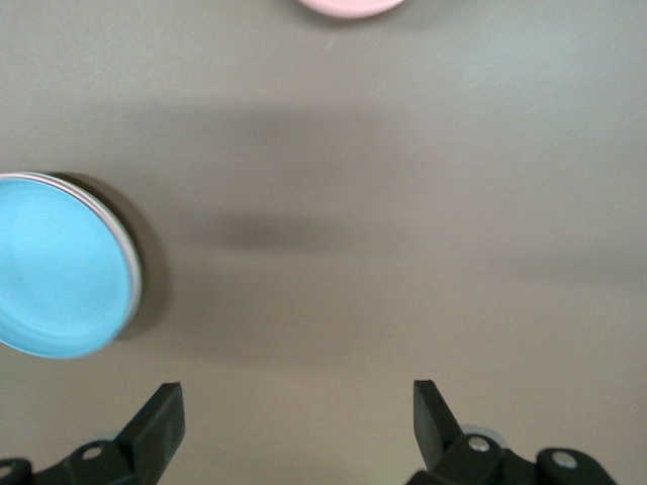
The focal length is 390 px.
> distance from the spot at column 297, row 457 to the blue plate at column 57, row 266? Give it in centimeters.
Around 36.8 cm, point to point.
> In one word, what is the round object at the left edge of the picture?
Plate
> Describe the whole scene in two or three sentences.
The camera looks down at a smooth, mostly empty grey-beige surface with soft shadows across it. Round, coloured items are partly cut off by the edges of the view. Dark gripper parts reach in from the bottom.
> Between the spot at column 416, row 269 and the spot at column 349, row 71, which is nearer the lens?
It looks like the spot at column 349, row 71 is nearer.
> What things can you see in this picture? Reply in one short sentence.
There is a round blue dish, the edge of a pink object, and two black gripper fingers over a plain greyish surface.
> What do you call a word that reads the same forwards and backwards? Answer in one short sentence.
A word that reads the same in both directions is called a palindrome.
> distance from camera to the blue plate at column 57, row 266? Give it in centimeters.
About 42.7 cm.
